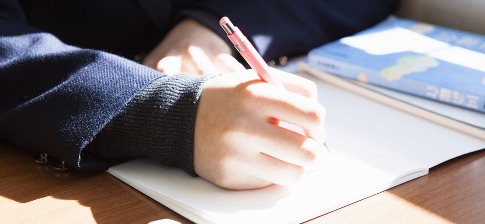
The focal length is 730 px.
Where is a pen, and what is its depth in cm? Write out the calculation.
Position in the image: (250, 54)
Endpoints: (220, 18), (330, 153)
Apparent span = √((330 - 220)² + (153 - 18)²) = 174 px
Actual span ≈ 13.0 cm
Depth = focal length × actual span / apparent span = 730 × 13.0 / 174 = 54.5 cm
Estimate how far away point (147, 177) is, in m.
0.58
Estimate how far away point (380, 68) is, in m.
0.74
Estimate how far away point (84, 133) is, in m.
0.59
